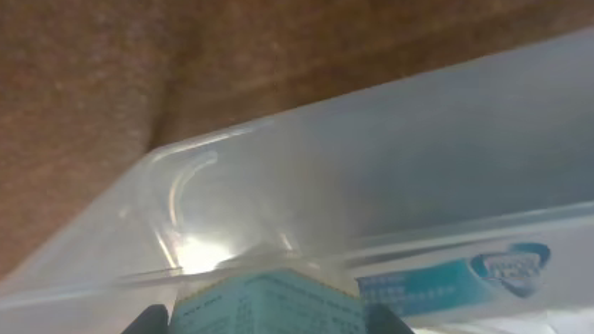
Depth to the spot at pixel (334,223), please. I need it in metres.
That's 0.132 metres.
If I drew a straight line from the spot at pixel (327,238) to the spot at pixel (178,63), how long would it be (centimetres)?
Somewhere around 6.4 centimetres.
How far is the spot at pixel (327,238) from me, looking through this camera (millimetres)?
I'd estimate 135 millimetres.
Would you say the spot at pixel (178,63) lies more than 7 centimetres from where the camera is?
Yes.
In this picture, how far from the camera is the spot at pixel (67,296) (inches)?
It's 6.7 inches away.
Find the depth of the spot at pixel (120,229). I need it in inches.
I'd say 5.9 inches.
